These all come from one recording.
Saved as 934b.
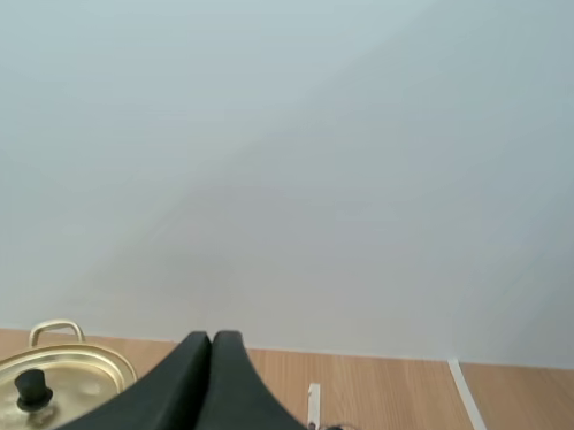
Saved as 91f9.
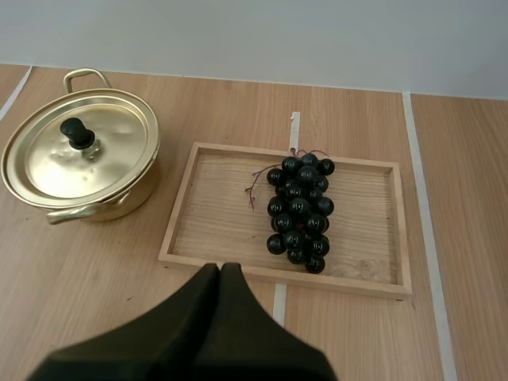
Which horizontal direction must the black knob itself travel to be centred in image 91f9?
Right.

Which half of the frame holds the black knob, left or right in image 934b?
Left.

